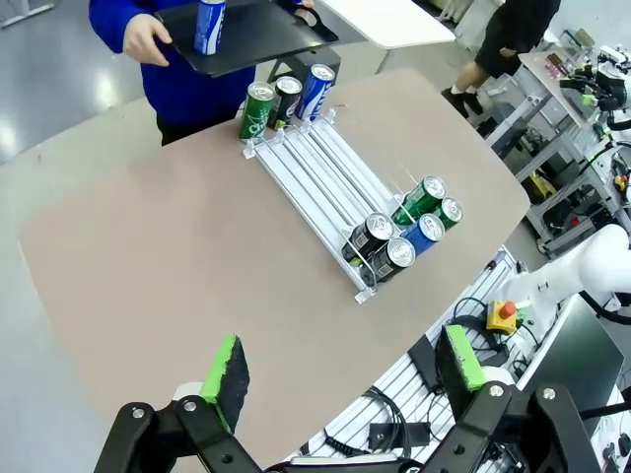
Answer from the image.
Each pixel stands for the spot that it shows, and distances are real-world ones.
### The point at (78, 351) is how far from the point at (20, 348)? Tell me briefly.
Straight line: 1056 millimetres.

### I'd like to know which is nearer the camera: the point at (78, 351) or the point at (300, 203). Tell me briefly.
Looks like the point at (78, 351).

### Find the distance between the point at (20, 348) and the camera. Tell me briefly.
Roughly 1048 millimetres from the viewpoint.

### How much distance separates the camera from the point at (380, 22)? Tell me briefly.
That's 1176 millimetres.

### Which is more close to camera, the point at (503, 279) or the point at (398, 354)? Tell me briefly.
The point at (398, 354) sits closer.

